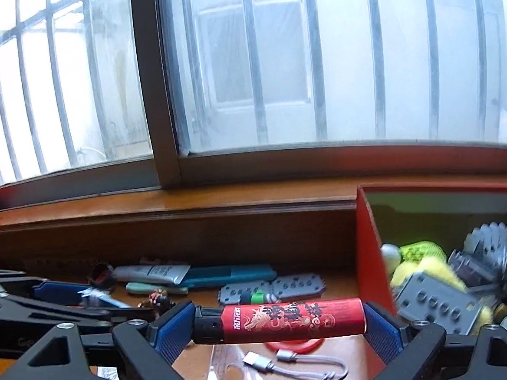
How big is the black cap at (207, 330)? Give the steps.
True size ≈ 1.5 cm
Endpoints: (207, 344), (209, 307)
Apparent size = √((209 − 207)² + (344 − 307)²) = 37 px
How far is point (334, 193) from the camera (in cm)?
43.2
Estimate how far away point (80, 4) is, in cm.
48.0
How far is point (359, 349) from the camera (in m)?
0.31
